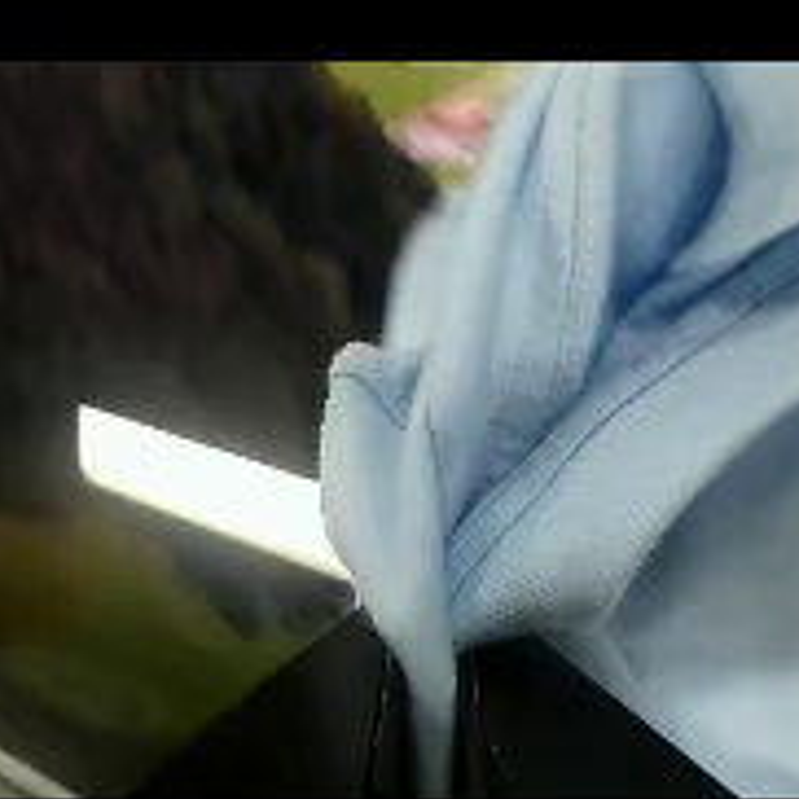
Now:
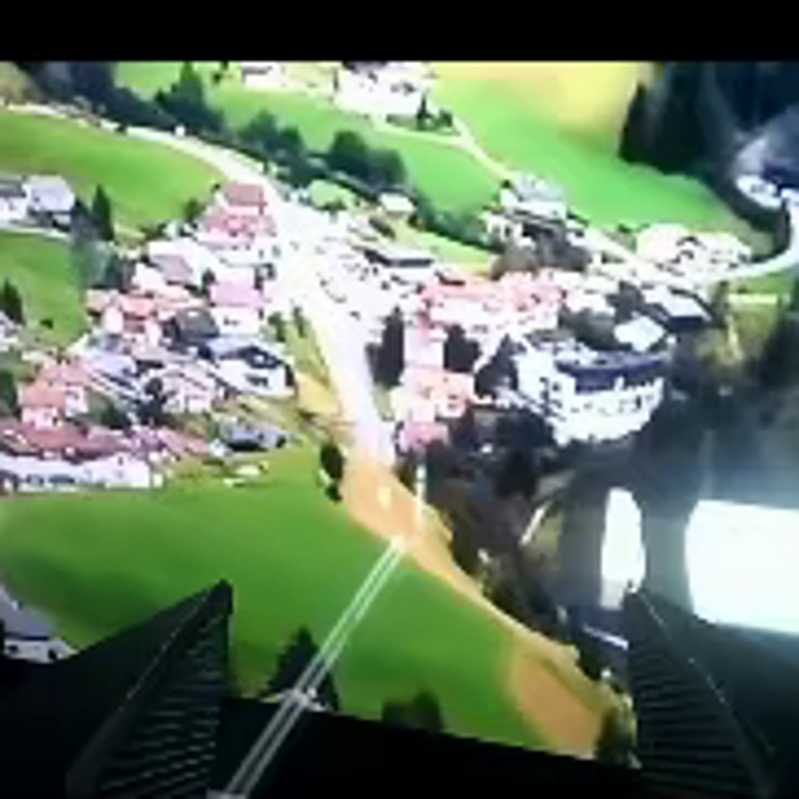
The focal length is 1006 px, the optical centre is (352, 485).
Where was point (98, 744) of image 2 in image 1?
on the gripper
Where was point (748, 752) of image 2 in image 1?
on the gripper
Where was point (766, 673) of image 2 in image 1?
on the gripper
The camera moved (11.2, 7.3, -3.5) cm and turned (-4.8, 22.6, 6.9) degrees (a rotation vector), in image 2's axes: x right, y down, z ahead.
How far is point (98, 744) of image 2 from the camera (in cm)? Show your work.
Same point in image 1: it moves with the camera, so can't triangulate
Depth by eye ≈ 13.0 cm
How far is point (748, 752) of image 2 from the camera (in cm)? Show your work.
Same point in image 1: it moves with the camera, so can't triangulate
Depth by eye ≈ 13.6 cm
